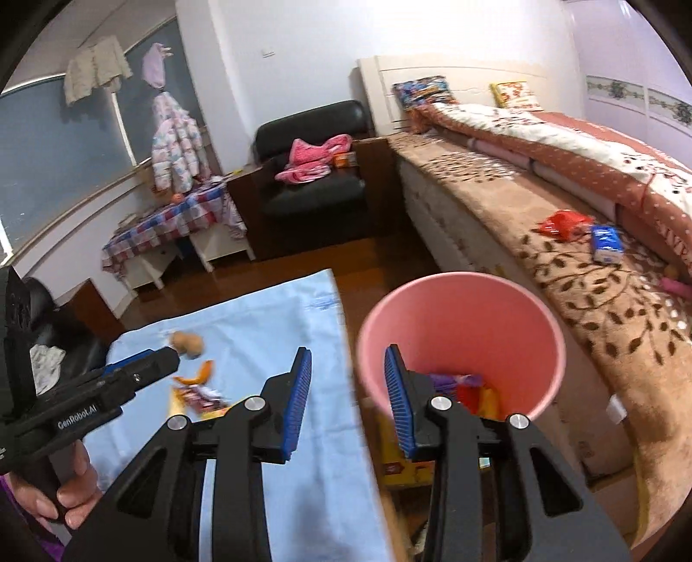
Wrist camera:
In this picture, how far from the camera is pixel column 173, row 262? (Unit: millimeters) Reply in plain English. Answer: Along the camera's viewing axis, pixel column 173, row 262 is 2036 millimeters out.
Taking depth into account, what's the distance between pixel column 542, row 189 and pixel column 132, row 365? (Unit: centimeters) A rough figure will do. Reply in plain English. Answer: The vector from pixel column 542, row 189 to pixel column 132, row 365 has a length of 79 centimeters.
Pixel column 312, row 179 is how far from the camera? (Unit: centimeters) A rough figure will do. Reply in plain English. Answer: Looking through the camera, pixel column 312, row 179 is about 143 centimeters away.
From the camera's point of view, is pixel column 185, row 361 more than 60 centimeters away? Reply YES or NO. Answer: NO
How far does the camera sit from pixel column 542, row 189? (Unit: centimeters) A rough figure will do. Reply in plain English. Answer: The distance from the camera to pixel column 542, row 189 is 50 centimeters.
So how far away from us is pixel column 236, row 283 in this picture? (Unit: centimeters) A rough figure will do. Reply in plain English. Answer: Looking through the camera, pixel column 236, row 283 is about 148 centimeters away.
